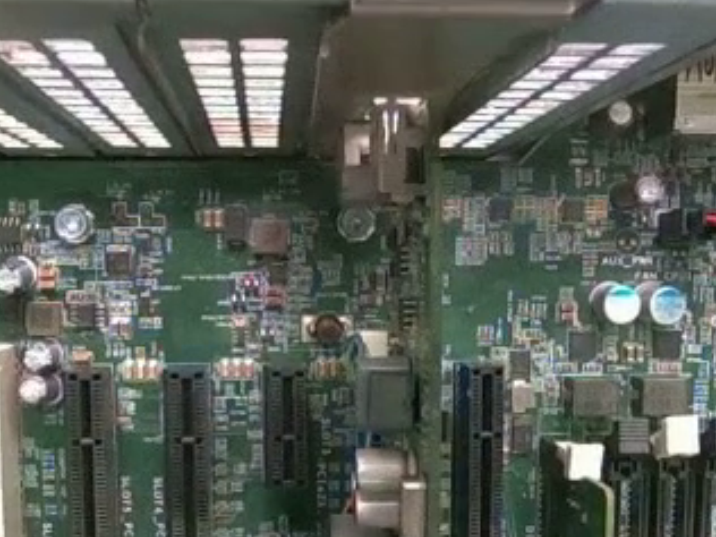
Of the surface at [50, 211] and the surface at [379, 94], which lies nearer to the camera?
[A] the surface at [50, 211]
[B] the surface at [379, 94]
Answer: [B] the surface at [379, 94]
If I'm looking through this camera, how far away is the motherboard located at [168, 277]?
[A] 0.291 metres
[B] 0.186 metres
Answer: [B] 0.186 metres
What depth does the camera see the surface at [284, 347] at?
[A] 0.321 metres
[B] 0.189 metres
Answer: [B] 0.189 metres
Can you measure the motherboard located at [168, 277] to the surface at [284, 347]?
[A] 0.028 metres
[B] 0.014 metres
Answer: [A] 0.028 metres
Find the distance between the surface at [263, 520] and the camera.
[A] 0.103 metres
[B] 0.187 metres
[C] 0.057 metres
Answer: [B] 0.187 metres
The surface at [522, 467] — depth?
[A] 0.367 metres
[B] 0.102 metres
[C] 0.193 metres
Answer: [C] 0.193 metres
